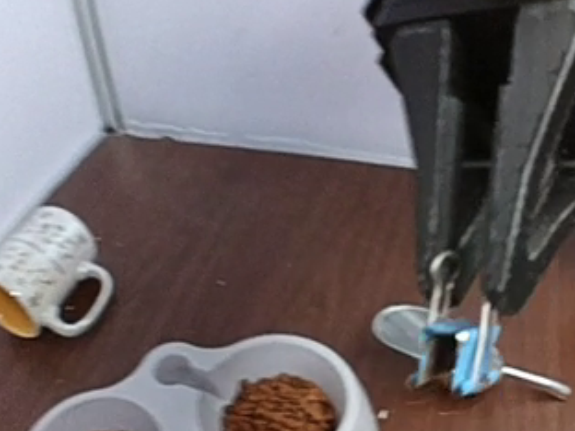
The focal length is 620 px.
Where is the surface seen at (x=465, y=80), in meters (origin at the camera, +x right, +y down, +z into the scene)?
(0.049, -0.039, 0.167)

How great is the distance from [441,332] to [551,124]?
0.060 metres

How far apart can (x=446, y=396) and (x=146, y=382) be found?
0.850 ft

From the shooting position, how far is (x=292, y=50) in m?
0.811

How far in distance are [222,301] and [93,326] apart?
14.1 cm

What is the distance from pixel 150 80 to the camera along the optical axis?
0.927 m

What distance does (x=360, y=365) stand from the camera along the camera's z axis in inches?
21.76

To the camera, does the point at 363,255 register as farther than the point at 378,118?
No

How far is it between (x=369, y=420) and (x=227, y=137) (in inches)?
21.88

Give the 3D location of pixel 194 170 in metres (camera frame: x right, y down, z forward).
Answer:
(-0.126, -0.061, 0.833)

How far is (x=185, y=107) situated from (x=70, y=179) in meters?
0.205

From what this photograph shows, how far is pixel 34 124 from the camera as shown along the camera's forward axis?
0.827m

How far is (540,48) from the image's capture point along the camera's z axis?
0.147 meters

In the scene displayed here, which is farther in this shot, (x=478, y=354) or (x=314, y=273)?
(x=314, y=273)

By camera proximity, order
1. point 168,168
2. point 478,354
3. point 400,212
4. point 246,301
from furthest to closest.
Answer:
point 168,168 > point 400,212 > point 246,301 > point 478,354

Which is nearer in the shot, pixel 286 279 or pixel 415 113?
pixel 415 113

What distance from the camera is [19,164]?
81.0 centimetres

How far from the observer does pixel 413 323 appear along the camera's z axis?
50.8 cm

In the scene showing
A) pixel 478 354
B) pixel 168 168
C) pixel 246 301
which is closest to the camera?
pixel 478 354

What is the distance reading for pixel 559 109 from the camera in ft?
0.476

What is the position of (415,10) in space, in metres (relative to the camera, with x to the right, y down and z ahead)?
(0.037, -0.062, 0.178)

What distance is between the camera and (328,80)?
2.679ft

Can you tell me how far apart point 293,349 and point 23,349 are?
305 millimetres
